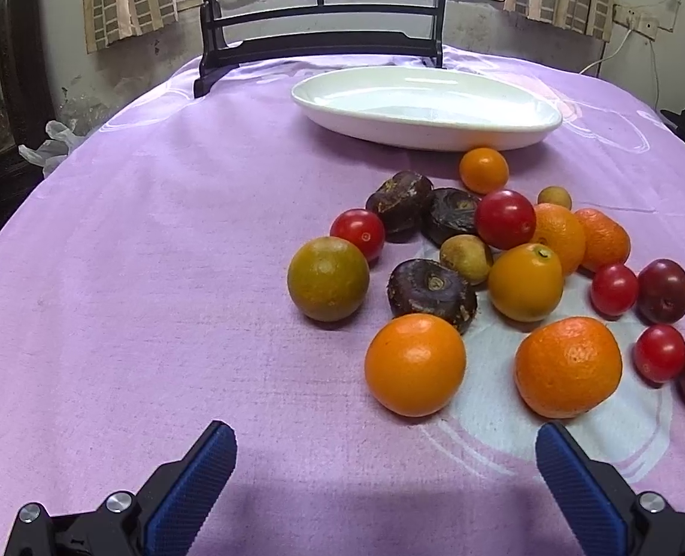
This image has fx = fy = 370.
distance camera to the spot at x=206, y=210 - 243 mm
depth to the spot at x=670, y=413 - 120 mm
the spot at x=446, y=263 vs the spot at x=506, y=108 closest - The spot at x=446, y=263
camera range to the spot at x=307, y=549 - 103 mm
the spot at x=414, y=534 range from camera - 103 mm
the spot at x=129, y=345 depth - 167 mm
the spot at x=506, y=108 → the spot at x=446, y=263 length - 284 mm
